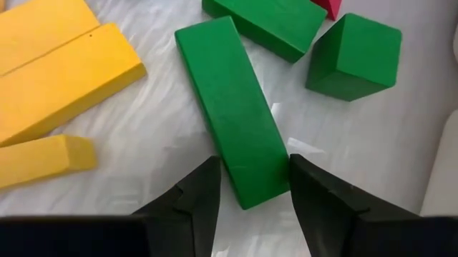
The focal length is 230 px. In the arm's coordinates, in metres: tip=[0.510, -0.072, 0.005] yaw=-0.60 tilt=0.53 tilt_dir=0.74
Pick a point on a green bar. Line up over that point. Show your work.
Green bar: pixel (232, 121)
Going straight down, the gripper lands at: (251, 167)
Gap right in the image ≈ -0.009 m
Gap up in the image ≈ 0.020 m
Image right, in the arm's axes = (cos(yaw), sin(yaw)) = (cos(-0.60), sin(-0.60)) = (0.825, -0.565)
Image up, in the arm's axes = (-sin(yaw), cos(yaw)) = (0.565, 0.825)
Move = gap right * image right + gap up * image up = -0.009 * (0.825, -0.565) + 0.020 * (0.565, 0.825) = (0.004, 0.022) m
New position = tip + move = (0.510, -0.072) + (0.004, 0.022) = (0.514, -0.050) m
Length of the move = sqrt(0.004^2 + 0.022^2) = 0.022 m
Lined up already (within 0.02 m)? 0.022 >= 0.02, so no
